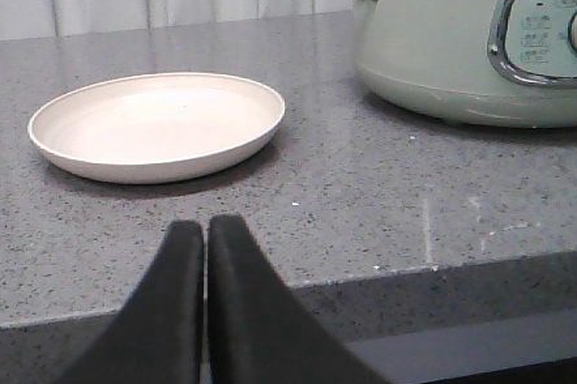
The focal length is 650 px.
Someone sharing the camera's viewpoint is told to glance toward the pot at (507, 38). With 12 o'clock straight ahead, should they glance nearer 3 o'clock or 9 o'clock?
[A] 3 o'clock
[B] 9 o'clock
A
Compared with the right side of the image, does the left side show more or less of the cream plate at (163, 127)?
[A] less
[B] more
B
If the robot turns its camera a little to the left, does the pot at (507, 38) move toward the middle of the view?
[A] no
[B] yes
A
